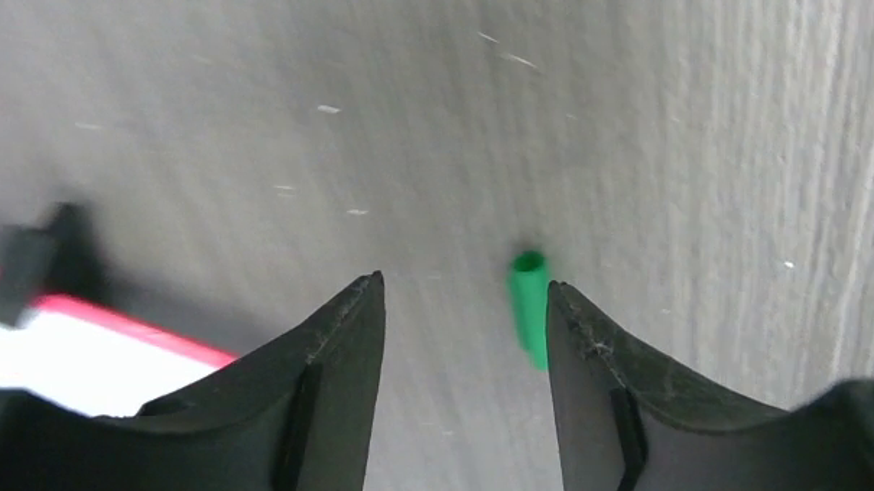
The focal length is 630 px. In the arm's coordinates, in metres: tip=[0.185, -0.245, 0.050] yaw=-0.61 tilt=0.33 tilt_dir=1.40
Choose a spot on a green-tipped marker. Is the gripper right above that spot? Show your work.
Green-tipped marker: pixel (530, 275)
Going straight down, the gripper lands at: (485, 198)
Gap right in the picture ≈ 0.015 m
Gap up in the picture ≈ -0.023 m
Picture right, in the arm's axes = (cos(yaw), sin(yaw)) = (cos(-0.61), sin(-0.61)) = (0.820, -0.573)
Picture up, in the arm's axes = (-sin(yaw), cos(yaw)) = (0.573, 0.820)
Move = gap right × picture right + gap up × picture up = 0.015 × (0.820, -0.573) + (-0.023) × (0.573, 0.820) = (-0.001, -0.027) m
Goal = tip + move = (0.185, -0.245) + (-0.001, -0.027) = (0.184, -0.272) m
Distance to move = √((-0.001)² + (-0.027)²) = 0.027 m
Lined up (within 0.02 m)? 0.027 ≥ 0.02, so no
